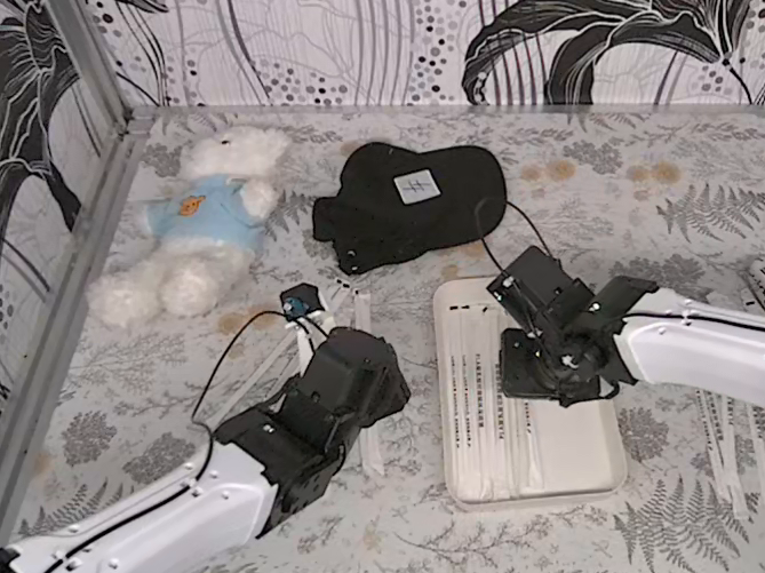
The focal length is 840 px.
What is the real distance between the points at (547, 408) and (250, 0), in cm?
66.2
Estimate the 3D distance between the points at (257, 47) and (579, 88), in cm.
47.4
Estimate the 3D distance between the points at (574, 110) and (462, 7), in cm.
24.7
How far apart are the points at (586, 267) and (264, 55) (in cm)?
55.0
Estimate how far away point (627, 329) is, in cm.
64.8
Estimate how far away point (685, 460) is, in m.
0.904
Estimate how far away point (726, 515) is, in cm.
86.5
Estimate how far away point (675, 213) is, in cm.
111.9
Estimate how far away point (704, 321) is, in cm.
61.1
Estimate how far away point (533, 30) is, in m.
1.188
